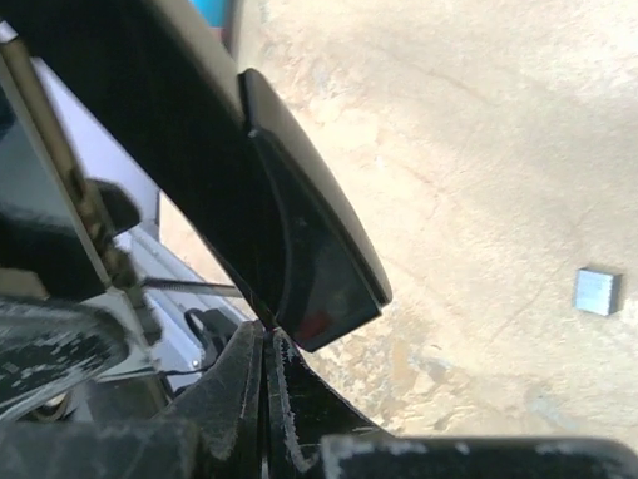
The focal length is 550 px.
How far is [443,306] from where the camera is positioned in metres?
0.26

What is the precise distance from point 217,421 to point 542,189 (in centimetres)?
17.5

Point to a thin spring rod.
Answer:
(192, 287)

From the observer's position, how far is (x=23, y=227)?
96mm

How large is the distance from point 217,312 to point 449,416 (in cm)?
22.8

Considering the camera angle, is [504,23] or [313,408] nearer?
[313,408]

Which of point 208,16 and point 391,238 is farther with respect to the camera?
point 208,16

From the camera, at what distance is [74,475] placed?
0.098ft

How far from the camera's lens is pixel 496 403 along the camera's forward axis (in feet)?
0.79

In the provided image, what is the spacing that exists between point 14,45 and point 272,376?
0.230 feet

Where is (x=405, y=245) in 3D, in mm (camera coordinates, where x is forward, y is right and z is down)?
(274, 42, 3)

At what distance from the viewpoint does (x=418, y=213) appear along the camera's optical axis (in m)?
0.27

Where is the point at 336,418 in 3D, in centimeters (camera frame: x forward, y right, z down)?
(8.0, 0.2, 2.7)

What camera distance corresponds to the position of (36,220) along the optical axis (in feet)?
0.31

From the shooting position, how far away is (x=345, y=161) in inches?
11.86

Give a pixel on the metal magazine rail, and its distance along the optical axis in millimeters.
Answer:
(54,159), 91 millimeters

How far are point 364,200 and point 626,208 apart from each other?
129 mm

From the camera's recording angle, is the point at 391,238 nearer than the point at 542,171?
No

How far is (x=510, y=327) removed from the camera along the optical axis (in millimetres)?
232
